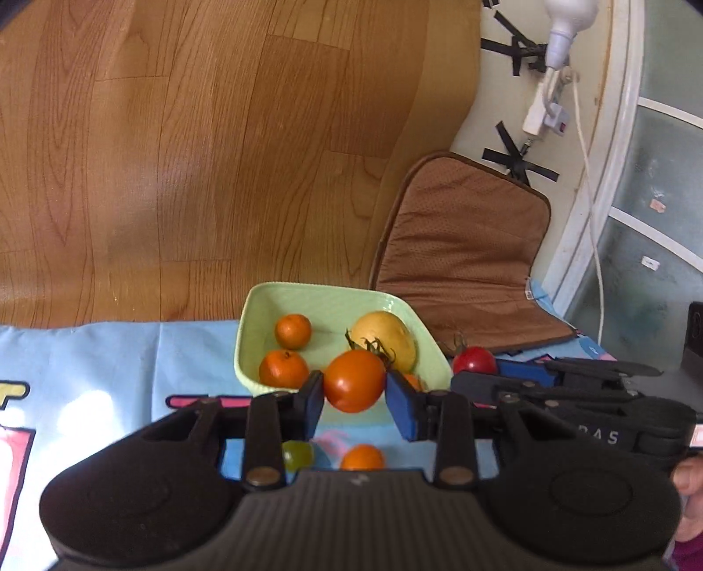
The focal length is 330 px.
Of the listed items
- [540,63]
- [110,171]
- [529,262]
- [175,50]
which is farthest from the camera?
[529,262]

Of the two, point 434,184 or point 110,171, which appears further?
point 434,184

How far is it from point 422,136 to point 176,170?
291 millimetres

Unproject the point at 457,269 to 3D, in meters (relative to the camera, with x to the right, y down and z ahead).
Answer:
(0.156, -0.054, 0.511)

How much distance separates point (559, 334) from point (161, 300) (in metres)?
0.582

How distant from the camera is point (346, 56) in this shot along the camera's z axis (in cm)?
27.0

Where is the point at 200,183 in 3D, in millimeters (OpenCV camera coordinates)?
(-169, -125, 299)

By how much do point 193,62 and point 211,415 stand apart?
1.050 feet

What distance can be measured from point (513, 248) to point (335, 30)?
0.466 metres

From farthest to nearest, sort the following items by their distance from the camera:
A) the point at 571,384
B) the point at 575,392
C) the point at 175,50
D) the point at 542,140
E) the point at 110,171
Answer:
the point at 542,140
the point at 110,171
the point at 175,50
the point at 571,384
the point at 575,392

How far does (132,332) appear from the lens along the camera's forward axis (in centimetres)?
28.0

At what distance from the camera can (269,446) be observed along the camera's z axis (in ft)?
0.230

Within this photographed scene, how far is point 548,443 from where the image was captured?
0.064 m

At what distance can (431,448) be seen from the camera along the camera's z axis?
24.8cm

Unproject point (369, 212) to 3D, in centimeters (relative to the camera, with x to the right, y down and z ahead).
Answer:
(1.2, -11.7, 41.7)

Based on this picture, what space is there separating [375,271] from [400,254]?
1.64 inches

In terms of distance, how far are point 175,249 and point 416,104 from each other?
327 millimetres

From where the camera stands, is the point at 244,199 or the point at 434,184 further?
the point at 434,184

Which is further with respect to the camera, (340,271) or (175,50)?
(340,271)

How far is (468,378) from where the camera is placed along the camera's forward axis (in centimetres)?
17.9

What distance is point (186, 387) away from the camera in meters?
0.245

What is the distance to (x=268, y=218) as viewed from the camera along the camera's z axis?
1.193 feet

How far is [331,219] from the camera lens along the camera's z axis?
1.317 feet
